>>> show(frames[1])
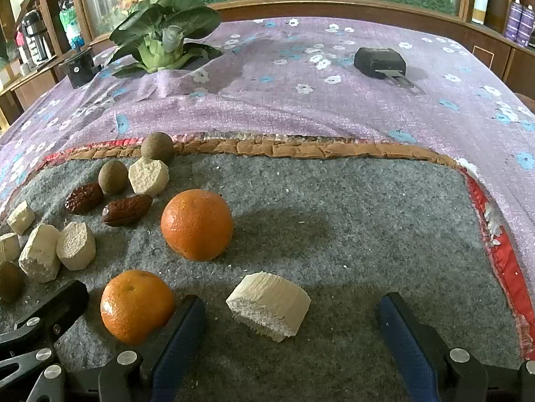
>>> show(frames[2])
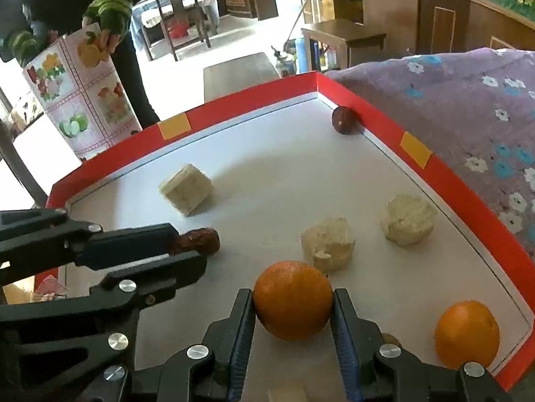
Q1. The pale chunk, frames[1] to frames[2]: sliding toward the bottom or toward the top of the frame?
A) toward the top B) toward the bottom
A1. A

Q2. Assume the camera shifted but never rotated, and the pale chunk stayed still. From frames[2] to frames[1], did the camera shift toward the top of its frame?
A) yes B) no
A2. A

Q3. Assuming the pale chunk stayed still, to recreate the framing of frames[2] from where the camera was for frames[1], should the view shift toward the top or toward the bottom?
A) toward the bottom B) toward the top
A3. A

